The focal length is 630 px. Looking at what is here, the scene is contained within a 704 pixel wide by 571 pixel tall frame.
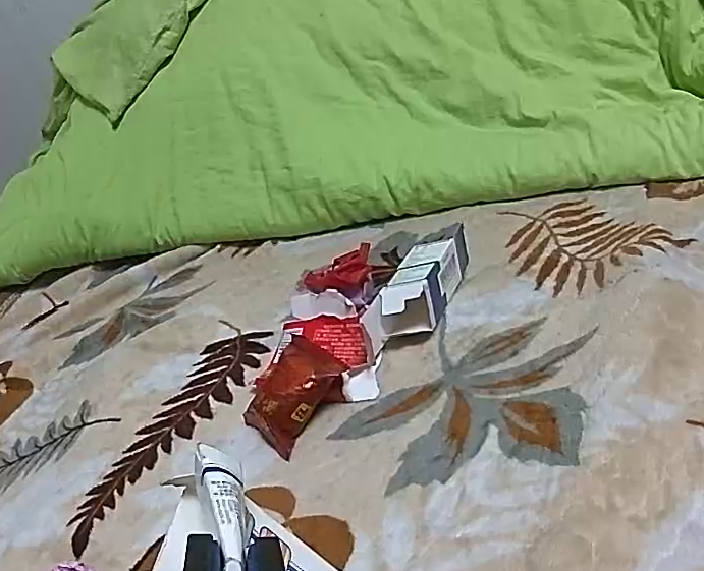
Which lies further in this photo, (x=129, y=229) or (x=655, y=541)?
(x=129, y=229)

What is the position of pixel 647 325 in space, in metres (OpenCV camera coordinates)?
(0.182, 0.017, 0.353)

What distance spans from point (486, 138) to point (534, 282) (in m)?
0.203

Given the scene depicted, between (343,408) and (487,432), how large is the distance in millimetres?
100

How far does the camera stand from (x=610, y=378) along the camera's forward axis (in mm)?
335

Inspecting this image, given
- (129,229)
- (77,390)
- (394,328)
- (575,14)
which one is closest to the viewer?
(394,328)

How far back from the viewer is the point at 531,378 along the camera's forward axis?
1.204ft

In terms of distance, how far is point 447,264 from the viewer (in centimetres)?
45.0

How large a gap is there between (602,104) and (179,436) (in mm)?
508

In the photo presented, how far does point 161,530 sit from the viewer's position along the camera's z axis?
334 mm

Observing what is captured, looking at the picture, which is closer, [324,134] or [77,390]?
[77,390]

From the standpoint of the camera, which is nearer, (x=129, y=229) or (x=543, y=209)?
(x=543, y=209)

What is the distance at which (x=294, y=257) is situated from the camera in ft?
2.040

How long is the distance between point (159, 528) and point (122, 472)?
0.075 meters

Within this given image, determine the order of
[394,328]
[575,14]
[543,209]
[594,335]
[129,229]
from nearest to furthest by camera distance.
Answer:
[594,335], [394,328], [543,209], [575,14], [129,229]

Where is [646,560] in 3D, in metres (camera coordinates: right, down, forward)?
(0.135, 0.111, 0.234)

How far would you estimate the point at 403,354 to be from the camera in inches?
16.71

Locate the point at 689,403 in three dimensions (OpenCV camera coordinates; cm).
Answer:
(18.9, 5.5, 30.6)

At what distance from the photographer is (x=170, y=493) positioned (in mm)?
363

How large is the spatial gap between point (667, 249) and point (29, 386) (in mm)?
572

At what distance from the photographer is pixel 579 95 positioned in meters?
0.599

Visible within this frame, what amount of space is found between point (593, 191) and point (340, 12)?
0.352 metres

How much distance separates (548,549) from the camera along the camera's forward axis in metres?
0.257
